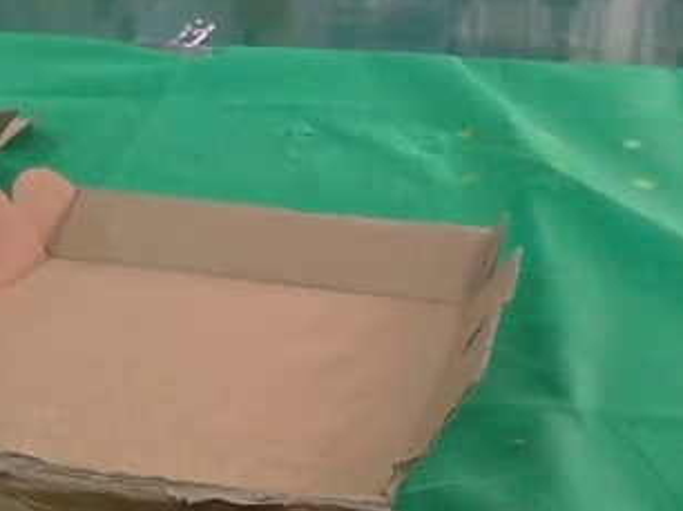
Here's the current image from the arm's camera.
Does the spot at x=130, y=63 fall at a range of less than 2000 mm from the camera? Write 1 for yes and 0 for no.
1
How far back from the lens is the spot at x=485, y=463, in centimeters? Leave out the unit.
33.8
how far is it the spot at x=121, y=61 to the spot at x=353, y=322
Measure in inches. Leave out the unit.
16.3
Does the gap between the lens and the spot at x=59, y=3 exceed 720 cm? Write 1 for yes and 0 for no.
0
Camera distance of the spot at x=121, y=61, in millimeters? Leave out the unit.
720
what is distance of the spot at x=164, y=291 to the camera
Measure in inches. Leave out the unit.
16.8
